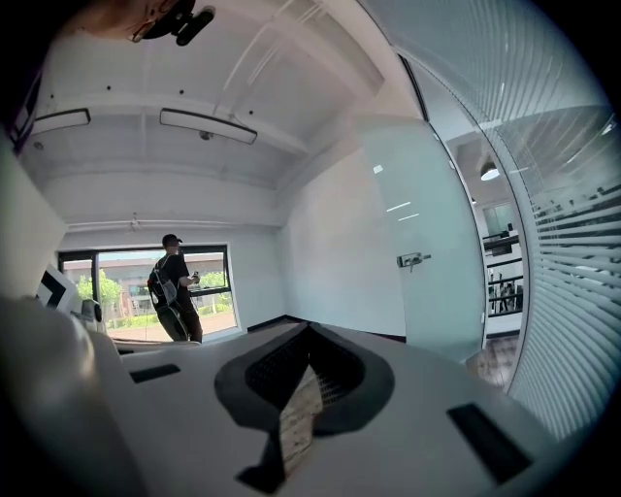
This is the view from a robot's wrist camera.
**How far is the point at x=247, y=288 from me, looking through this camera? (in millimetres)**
2717 mm

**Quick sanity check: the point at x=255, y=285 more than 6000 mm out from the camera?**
no

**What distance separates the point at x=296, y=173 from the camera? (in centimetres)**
271.8 cm

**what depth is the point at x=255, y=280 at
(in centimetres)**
284.6 cm

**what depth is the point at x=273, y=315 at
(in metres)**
2.910 m

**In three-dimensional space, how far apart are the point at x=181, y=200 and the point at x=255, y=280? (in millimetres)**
2039 mm

